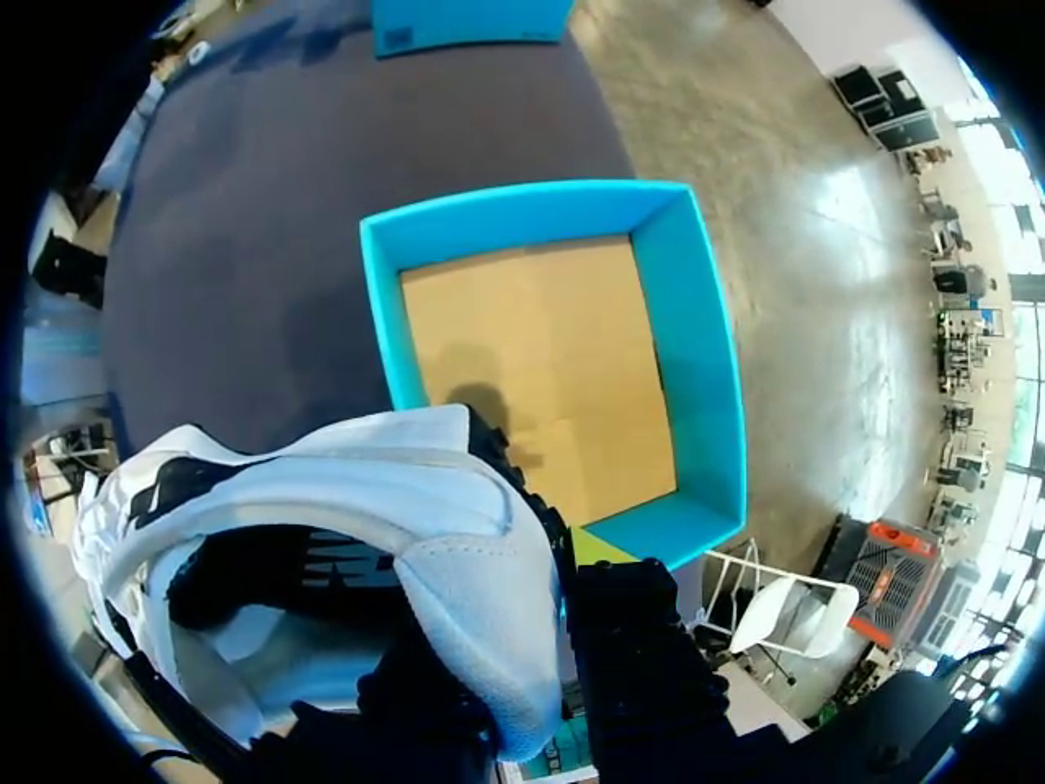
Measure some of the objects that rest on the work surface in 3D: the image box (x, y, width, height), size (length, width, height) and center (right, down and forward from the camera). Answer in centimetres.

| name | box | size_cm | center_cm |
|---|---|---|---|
| blue open box | [361, 180, 385, 388] | [38.1, 30.9, 13.5] | [5.1, 0.7, 33.0] |

